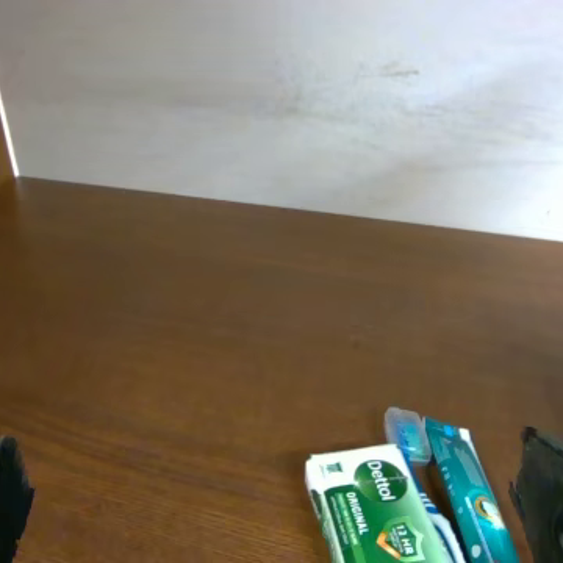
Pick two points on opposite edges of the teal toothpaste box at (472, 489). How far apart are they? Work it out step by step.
Actual size ≈ 2.3 cm
Opposite edges: (449, 497), (487, 484)
Size in pixels = √((487 − 449)² + (497 − 484)²) = 40 px
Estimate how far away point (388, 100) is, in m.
0.569
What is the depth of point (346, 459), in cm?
27.5
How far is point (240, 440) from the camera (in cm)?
32.4
